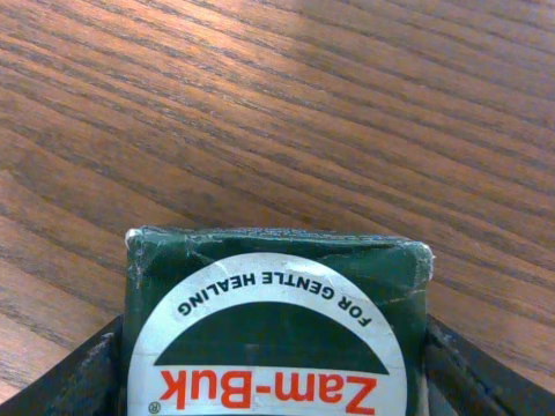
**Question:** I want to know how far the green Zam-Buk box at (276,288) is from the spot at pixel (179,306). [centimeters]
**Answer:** roughly 2.0 cm

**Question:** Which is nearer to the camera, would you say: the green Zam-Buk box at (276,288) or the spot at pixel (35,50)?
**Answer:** the green Zam-Buk box at (276,288)

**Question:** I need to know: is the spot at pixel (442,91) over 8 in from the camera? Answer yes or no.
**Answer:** no

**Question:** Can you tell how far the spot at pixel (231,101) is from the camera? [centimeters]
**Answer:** roughly 10.4 cm

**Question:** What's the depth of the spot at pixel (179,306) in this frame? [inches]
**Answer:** roughly 2.9 in

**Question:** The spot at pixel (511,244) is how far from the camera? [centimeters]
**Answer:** roughly 10.5 cm

